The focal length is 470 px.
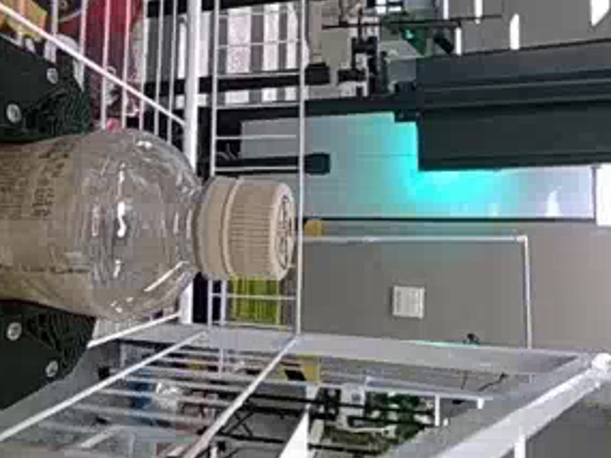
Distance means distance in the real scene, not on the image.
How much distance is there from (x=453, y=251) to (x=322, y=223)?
0.544m

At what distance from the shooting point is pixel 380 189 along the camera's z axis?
6.736ft

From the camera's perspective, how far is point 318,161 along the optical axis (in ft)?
5.157

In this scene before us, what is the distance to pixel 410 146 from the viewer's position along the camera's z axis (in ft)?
6.720

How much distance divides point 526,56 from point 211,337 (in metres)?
1.245

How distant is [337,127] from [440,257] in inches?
28.66

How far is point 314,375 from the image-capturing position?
6.627 ft

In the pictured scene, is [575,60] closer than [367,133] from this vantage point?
Yes

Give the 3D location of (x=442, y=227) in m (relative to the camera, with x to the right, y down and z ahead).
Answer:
(0.562, -0.006, 1.996)

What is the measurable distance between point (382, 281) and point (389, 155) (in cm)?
54.7

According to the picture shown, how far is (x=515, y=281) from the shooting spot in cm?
187.4

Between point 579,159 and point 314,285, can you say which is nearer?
point 579,159

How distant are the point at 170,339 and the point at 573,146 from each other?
3.998ft

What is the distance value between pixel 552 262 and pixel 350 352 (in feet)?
5.829

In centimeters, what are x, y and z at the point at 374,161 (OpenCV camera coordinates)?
(29.4, -29.7, 207.3)

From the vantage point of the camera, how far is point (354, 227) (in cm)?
206.2

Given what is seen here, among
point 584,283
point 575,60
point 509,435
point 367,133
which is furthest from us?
point 367,133

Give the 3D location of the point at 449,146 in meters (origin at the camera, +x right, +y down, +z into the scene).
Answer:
(0.394, -0.230, 1.331)

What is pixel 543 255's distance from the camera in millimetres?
1900

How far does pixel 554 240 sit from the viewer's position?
1.895 metres

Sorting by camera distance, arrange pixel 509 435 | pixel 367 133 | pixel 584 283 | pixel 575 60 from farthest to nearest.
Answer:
pixel 367 133, pixel 584 283, pixel 575 60, pixel 509 435

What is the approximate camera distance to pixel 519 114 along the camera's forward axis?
1.258 m

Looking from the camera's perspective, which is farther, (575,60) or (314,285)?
(314,285)
